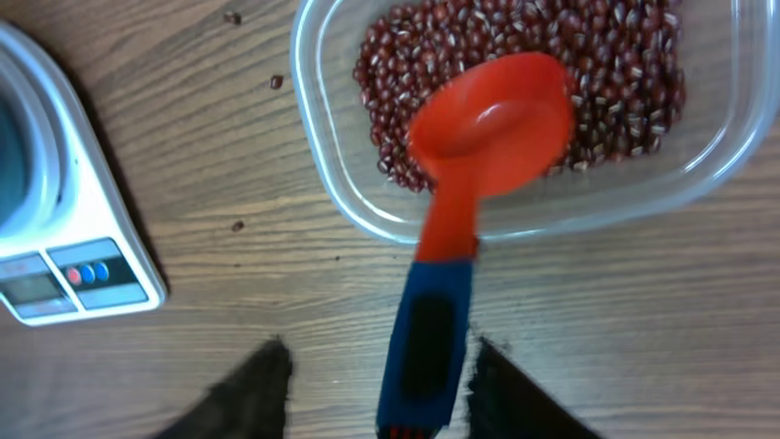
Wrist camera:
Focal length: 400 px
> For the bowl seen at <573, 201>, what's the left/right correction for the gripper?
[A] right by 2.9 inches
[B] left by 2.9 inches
A
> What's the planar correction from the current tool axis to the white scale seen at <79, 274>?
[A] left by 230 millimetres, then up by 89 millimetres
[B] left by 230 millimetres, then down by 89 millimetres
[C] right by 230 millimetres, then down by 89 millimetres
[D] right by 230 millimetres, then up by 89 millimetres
B
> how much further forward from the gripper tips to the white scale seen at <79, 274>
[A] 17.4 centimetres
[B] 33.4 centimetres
A
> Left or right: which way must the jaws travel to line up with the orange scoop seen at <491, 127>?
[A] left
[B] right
B
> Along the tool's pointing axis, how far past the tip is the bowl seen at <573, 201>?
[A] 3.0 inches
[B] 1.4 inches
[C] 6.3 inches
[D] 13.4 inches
A
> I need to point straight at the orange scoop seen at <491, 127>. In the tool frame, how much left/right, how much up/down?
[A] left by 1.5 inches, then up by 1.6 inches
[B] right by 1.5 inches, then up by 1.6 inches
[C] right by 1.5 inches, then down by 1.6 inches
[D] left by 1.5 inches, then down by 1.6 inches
B
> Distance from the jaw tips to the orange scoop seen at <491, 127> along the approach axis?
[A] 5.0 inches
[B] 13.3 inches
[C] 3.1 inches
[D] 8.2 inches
C
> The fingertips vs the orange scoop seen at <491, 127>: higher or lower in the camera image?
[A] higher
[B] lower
B
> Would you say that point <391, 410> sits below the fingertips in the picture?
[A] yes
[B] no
A
